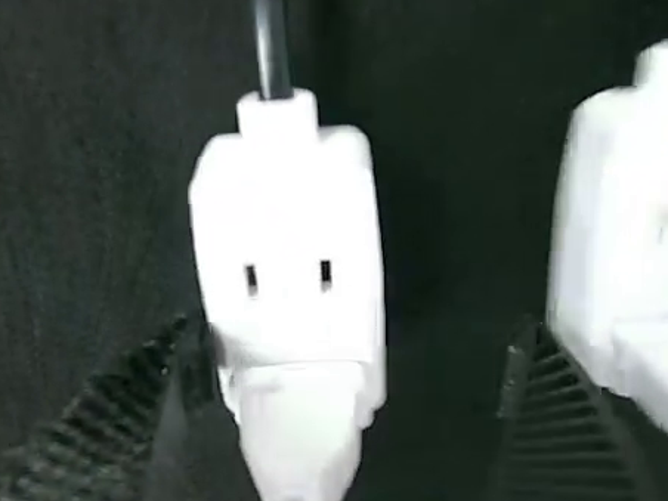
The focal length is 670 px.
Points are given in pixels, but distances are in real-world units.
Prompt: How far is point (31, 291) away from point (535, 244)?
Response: 9.4 cm

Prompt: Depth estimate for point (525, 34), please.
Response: 11.4 cm

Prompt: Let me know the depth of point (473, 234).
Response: 12.7 cm

